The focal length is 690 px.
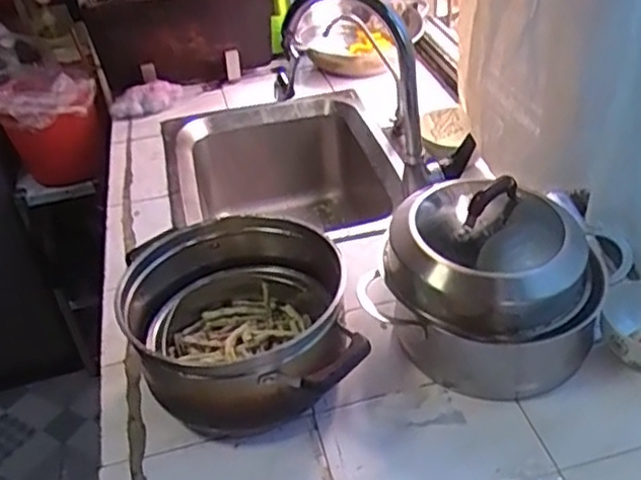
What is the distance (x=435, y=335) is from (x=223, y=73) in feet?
3.126

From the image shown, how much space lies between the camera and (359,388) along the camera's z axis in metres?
0.775

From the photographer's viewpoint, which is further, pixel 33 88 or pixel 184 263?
pixel 33 88

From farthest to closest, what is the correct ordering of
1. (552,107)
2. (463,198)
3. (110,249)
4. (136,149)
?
1. (136,149)
2. (110,249)
3. (552,107)
4. (463,198)

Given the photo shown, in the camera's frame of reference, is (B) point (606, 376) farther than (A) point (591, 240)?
No

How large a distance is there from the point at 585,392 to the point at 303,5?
1.969 ft

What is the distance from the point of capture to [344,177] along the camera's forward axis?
1.391 meters

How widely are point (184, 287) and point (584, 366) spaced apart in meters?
0.474

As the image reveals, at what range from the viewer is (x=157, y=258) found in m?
0.809

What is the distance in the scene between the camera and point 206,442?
28.94 inches

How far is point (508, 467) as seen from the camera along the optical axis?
2.221 ft

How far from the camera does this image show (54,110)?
130.0cm

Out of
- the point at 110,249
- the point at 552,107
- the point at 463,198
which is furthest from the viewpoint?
the point at 110,249

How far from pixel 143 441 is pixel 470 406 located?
355 millimetres

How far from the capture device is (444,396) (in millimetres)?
744

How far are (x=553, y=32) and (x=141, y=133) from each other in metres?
0.780

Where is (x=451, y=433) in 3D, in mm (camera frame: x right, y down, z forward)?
(137, 202, 712)

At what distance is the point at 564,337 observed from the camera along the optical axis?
2.332 ft

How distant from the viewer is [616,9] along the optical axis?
75.1cm

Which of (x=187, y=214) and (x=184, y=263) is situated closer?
(x=184, y=263)

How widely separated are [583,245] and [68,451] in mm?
1243

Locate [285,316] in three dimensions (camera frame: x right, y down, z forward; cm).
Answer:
(-4.2, 9.2, 83.5)

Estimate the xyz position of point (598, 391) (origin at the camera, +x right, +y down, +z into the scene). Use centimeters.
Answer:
(30.6, 16.7, 74.5)
